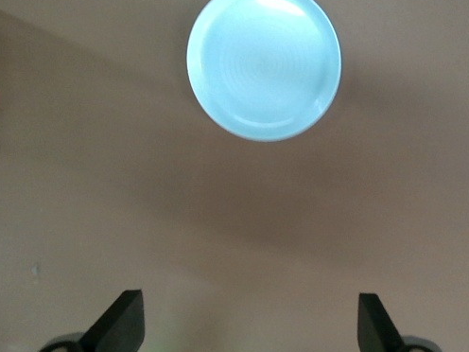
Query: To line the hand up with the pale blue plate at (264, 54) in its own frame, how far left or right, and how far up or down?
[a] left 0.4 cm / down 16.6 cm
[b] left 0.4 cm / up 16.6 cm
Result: [b]
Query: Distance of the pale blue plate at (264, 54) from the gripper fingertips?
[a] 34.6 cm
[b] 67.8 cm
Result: [a]
